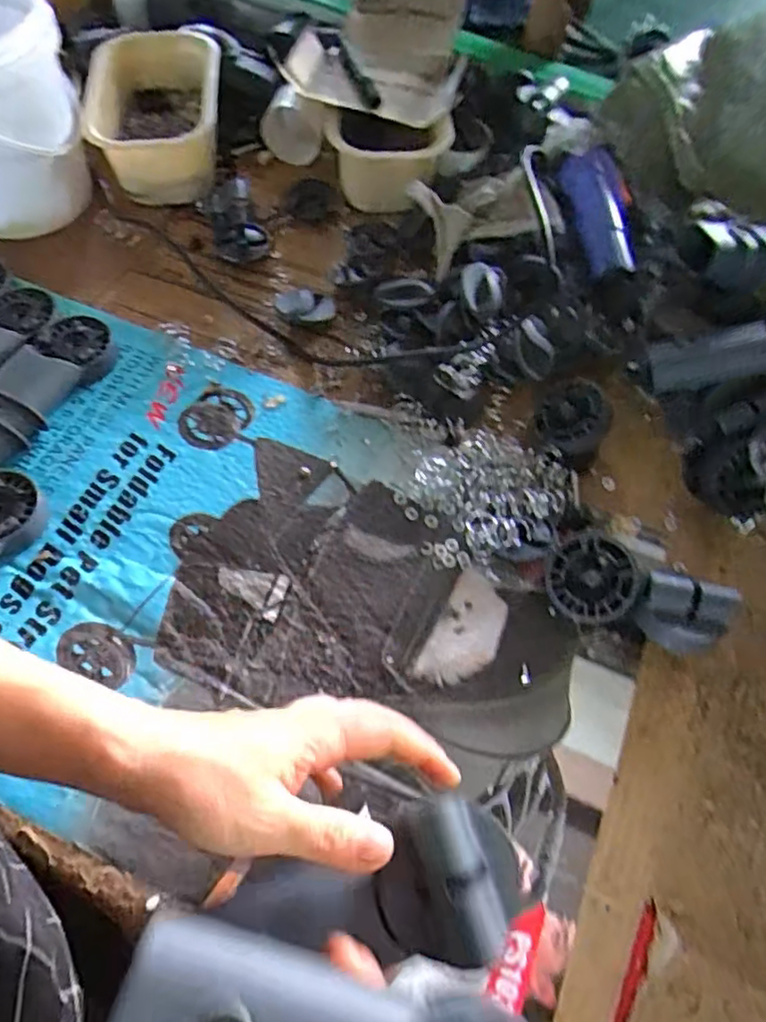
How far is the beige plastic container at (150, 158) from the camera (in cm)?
67.4
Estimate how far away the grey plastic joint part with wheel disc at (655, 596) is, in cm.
46.2
